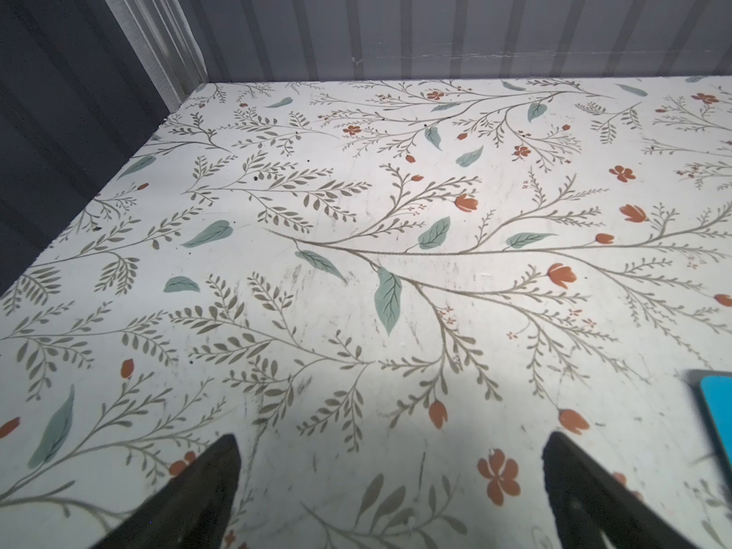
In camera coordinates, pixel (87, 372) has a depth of 167 mm.
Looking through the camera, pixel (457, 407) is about 133 mm away.
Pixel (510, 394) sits 134 mm from the camera.
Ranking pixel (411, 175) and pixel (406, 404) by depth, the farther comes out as pixel (411, 175).
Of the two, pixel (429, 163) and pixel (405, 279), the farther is pixel (429, 163).
